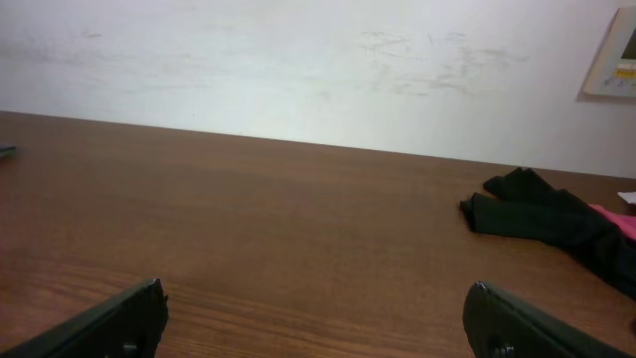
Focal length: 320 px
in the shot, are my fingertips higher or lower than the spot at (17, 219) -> lower
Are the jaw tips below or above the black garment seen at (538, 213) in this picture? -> below
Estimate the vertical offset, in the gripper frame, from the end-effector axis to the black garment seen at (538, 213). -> down: 149 millimetres
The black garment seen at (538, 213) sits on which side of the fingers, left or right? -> right
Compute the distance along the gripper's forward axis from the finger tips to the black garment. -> 299 millimetres
